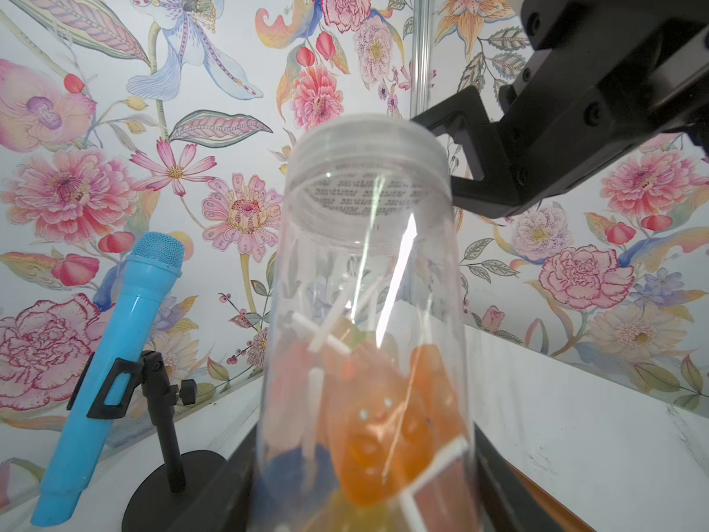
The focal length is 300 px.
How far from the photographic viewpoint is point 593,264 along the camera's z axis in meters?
0.588

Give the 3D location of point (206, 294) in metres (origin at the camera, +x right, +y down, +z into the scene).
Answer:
(-0.250, 0.044, 0.520)

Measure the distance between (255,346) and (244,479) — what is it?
56.4 cm

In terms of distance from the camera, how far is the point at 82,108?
37.4 cm

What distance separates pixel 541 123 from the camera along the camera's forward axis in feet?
0.418

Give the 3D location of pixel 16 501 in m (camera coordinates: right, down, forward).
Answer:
(-0.425, 0.278, 0.400)

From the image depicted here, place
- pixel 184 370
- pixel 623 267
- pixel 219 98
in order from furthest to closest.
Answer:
1. pixel 623 267
2. pixel 184 370
3. pixel 219 98

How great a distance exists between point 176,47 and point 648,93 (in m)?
0.536

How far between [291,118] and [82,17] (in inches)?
11.37

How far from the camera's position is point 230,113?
0.490m

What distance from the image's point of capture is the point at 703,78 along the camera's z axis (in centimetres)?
7.9

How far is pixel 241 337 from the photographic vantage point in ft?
1.906

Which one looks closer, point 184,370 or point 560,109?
point 560,109

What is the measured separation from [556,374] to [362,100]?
672mm

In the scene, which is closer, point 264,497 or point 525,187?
point 264,497

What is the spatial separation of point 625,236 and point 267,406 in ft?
2.352

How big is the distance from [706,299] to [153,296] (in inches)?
32.05

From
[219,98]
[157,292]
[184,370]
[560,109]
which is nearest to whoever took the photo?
[560,109]

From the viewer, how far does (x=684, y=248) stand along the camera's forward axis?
48.9 centimetres

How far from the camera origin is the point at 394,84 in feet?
2.406

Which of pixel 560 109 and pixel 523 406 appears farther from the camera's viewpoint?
pixel 523 406

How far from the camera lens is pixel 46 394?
40.6 cm

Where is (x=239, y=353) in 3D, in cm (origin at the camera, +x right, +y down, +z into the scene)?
(-21.8, 15.6, 58.4)
